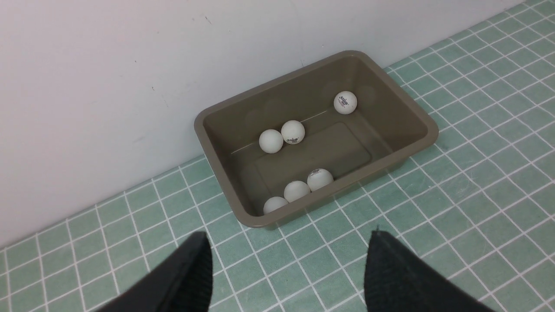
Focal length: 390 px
Width-wise, the box comes in at 309 mm.
